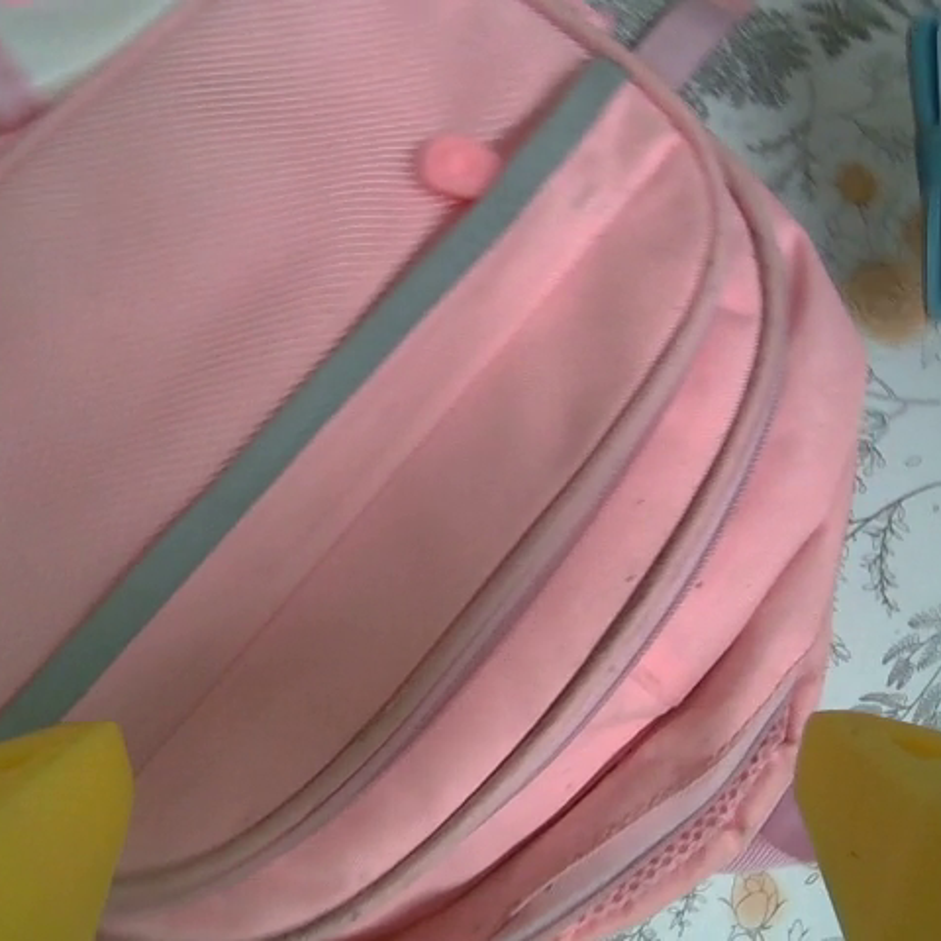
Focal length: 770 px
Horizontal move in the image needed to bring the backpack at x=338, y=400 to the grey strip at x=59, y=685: left.
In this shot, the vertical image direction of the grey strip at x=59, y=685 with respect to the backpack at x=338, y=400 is down.
